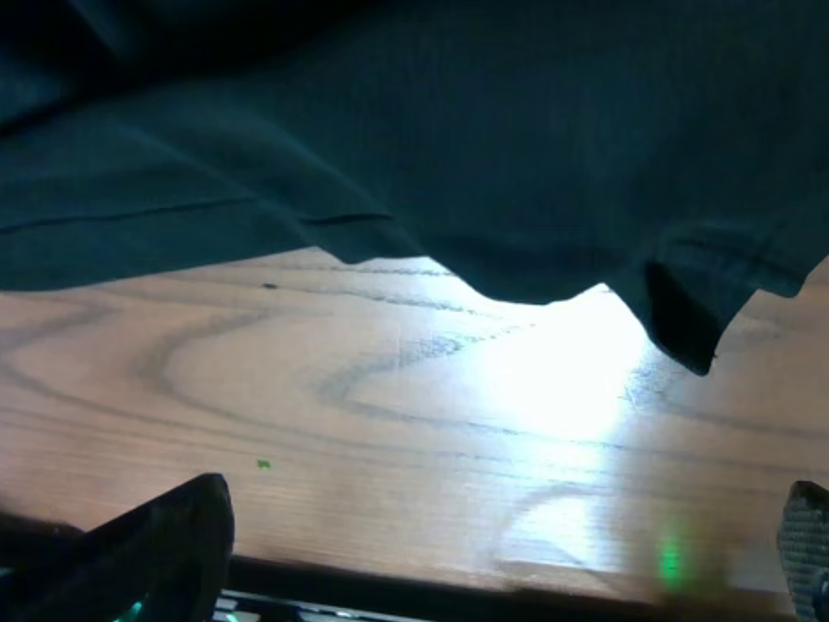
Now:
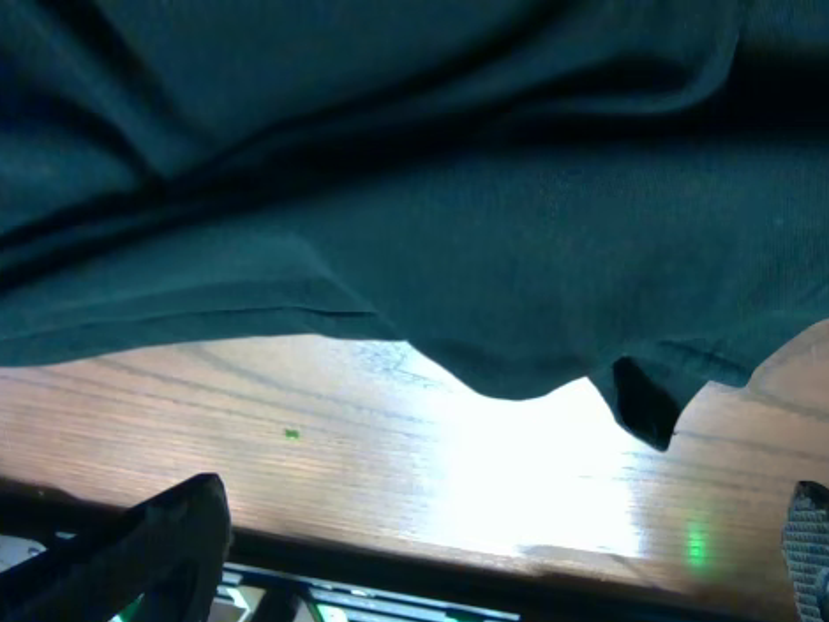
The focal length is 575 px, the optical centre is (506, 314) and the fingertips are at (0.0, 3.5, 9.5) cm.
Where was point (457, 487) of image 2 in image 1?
[420, 508]
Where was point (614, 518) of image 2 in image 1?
[580, 532]
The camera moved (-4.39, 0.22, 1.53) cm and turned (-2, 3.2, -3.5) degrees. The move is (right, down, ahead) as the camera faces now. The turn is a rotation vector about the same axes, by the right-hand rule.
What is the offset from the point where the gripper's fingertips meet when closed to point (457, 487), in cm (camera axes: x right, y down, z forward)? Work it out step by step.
In image 1: (420, 508)
Lens distortion: small
Corrected for the turn = (420, 508) rotated by (2, -3.2, 3.5) degrees = (377, 481)
Parallax in x = 377 - 457 = -80 px
Pixels from centre = 377 - 506 = -129 px
Depth = (focal length * move right - pixels from centre * move ahead) / parallax = (575 * (-4.39) - (-129) * 1.53) / (-80) = (-2524.25 - (-197.37)) / (-80) = -2326.88 / (-80) = 29.1 cm
Right of the camera = (x - centre x) * depth / focal length = (457 - 506) * 29.1 / 575 = -2.5 cm
Down from the camera = (y - centre y) * depth / focal length = (487 - 314) * 29.1 / 575 = 8.8 cm
From the fingertips = (right, down, depth) - fingertips = (-2.5, 8.8, 29.1) - (0.0, 3.5, 9.5) = (-2.5, 5.3, 19.6) cm
Between the fingers? no
